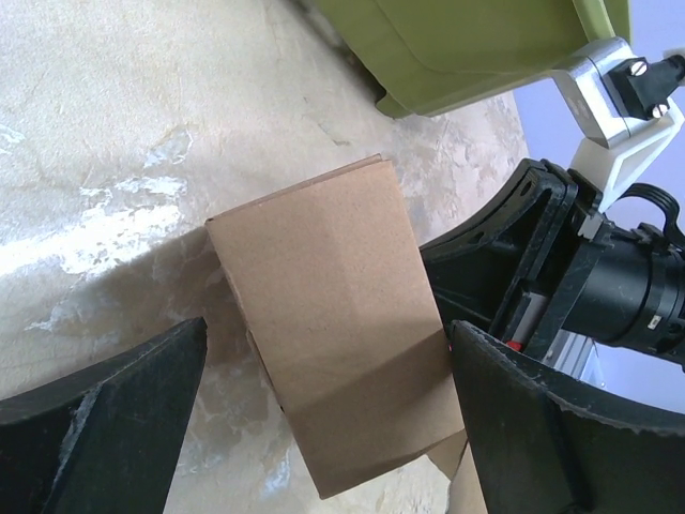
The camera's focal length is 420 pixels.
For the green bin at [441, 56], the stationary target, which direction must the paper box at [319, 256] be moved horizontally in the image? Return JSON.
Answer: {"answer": "right"}
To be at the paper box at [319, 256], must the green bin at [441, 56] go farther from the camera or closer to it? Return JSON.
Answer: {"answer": "closer"}
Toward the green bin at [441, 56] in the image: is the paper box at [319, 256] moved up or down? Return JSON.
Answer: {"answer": "up"}
